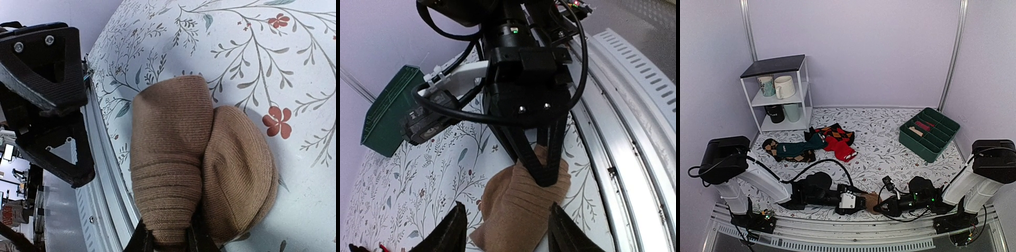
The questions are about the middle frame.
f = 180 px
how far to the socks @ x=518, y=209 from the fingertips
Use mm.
about 29 millimeters
